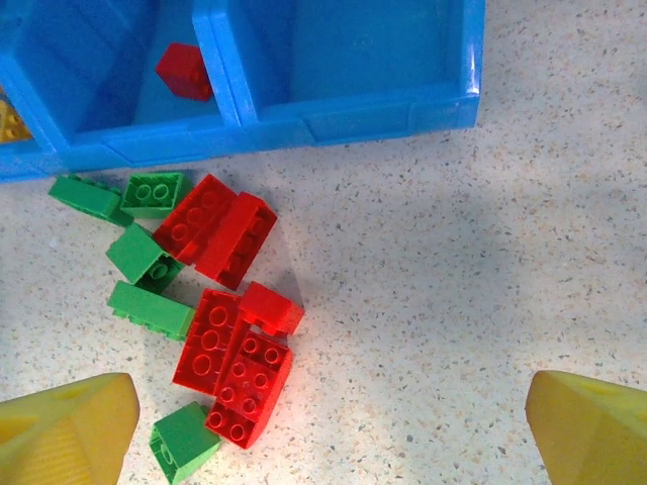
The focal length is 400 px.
farther of the spot at (623,125) and the spot at (154,217): the spot at (154,217)
the spot at (523,179) distance from lens: 26.7 centimeters
camera-to-spot at (52,124) distance: 28.6 centimeters
the spot at (583,363) depth value: 22.4 centimeters
depth reading for the spot at (5,368): 31.0 centimeters
